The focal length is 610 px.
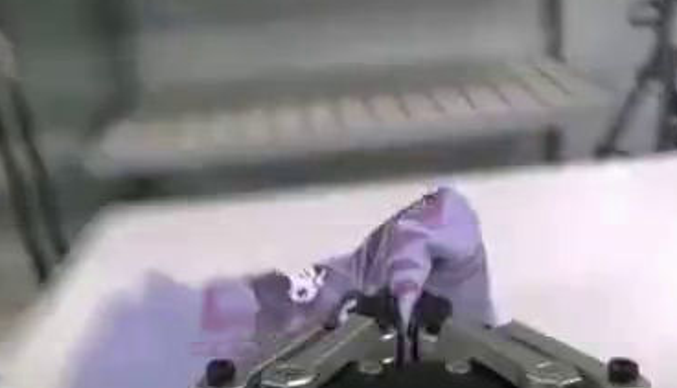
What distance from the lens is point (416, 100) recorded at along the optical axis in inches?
43.84

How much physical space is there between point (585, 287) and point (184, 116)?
0.857 metres

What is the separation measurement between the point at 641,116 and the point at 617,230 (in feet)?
3.290

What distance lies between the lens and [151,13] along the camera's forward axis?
4.138 feet

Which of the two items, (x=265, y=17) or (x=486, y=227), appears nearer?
(x=486, y=227)

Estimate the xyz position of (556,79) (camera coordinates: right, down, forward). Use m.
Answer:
(0.422, -0.220, 1.145)

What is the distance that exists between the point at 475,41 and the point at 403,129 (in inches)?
16.97

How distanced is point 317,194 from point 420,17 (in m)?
0.791

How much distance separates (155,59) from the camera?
1298 millimetres

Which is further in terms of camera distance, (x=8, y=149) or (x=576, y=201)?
(x=8, y=149)

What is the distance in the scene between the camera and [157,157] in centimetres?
99.7

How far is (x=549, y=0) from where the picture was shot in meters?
1.280

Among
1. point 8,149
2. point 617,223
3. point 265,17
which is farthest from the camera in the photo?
point 265,17

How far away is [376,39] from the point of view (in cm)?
130.2

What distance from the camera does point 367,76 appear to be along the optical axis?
125.0 cm

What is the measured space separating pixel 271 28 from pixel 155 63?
0.849 ft

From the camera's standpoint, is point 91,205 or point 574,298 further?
point 91,205

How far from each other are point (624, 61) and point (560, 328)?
1.107 metres

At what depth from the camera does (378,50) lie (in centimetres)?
131.1

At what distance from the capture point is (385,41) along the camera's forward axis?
1304 millimetres

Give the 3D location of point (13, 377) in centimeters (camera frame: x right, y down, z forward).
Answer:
(-21.4, 12.1, 41.6)

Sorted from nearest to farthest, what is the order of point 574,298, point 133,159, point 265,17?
1. point 574,298
2. point 133,159
3. point 265,17

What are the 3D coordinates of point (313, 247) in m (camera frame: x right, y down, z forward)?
(-0.021, 0.045, 0.529)
